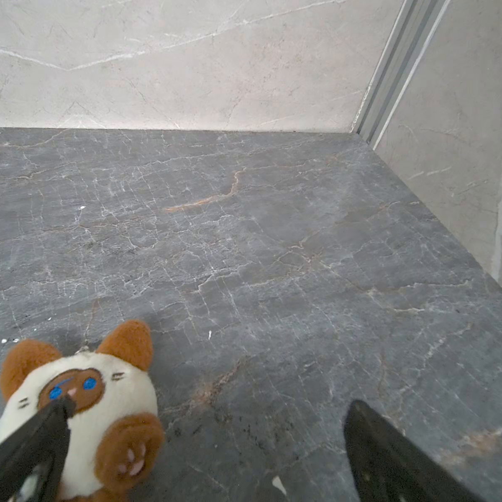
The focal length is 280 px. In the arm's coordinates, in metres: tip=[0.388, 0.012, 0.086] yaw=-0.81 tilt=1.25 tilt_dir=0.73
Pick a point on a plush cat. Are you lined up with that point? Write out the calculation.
Plush cat: pixel (106, 392)
Going straight down, the gripper lands at: (207, 463)
Error right in the picture ≈ -0.051 m
Error up in the picture ≈ 0.019 m
Picture right, in the arm's axes = (cos(yaw), sin(yaw)) = (cos(-0.81), sin(-0.81)) = (0.689, -0.724)
Picture up, in the arm's axes = (-sin(yaw), cos(yaw)) = (0.724, 0.689)
Move = error right * picture right + error up * picture up = -0.051 * (0.689, -0.724) + 0.019 * (0.724, 0.689) = (-0.021, 0.050) m
New position = tip + move = (0.388, 0.012) + (-0.021, 0.050) = (0.367, 0.062) m
Length of the move = sqrt((-0.021)^2 + 0.050^2) = 0.054 m
Lined up (within 0.02 m)? 0.054 >= 0.02, so no
